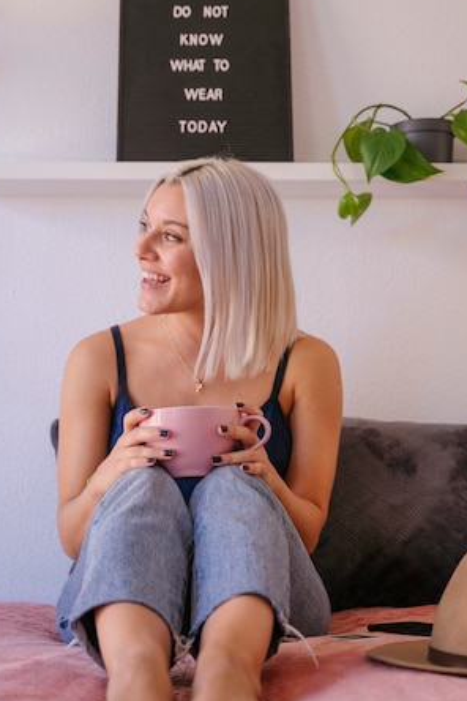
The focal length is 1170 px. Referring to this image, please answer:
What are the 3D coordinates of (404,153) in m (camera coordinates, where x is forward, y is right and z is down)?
(2.36, 0.35, -0.40)

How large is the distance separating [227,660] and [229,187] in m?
0.89

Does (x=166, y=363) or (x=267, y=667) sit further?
(x=166, y=363)

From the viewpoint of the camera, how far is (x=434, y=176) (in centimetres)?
240

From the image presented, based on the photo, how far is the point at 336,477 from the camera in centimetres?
220

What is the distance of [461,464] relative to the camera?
2227mm

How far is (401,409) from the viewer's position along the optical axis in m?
2.53

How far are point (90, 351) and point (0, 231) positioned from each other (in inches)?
28.4

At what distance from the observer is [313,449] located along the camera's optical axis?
188cm

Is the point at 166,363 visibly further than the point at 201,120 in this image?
No

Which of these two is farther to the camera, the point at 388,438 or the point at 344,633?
the point at 388,438

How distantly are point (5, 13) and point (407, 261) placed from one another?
3.40ft

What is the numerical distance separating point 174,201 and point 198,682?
0.91 meters

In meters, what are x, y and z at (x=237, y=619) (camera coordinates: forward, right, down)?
(1.31, 0.00, 0.30)

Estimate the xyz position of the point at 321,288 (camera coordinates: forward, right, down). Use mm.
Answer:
(2533, 190, -135)

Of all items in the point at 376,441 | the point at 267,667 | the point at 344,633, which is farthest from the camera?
the point at 376,441

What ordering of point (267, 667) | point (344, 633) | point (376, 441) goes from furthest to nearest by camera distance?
point (376, 441) → point (344, 633) → point (267, 667)

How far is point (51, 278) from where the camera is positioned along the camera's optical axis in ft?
8.27

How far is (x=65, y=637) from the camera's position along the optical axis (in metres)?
1.76

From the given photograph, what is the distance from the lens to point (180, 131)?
2.49 m

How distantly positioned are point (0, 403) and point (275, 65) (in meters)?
0.94

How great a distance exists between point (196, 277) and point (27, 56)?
2.99 feet

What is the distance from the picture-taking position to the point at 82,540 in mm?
1730
